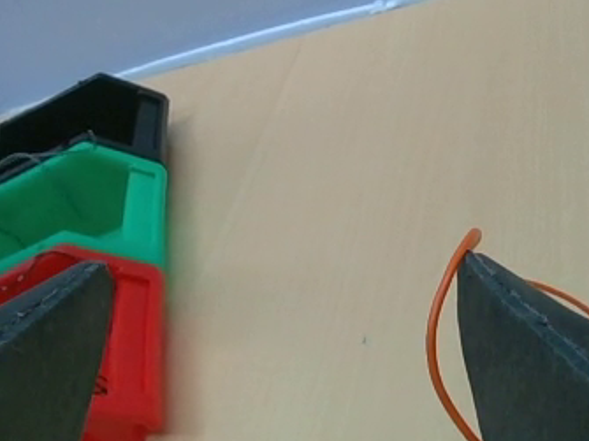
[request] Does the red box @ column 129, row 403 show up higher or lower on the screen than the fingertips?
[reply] lower
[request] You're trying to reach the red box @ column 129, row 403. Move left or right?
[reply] left
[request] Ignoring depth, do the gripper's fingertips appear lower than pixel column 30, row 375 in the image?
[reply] no
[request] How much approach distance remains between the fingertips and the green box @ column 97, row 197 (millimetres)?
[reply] 261 millimetres
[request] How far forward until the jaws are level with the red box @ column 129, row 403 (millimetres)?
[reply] 62 millimetres
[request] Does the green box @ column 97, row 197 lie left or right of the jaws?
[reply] left
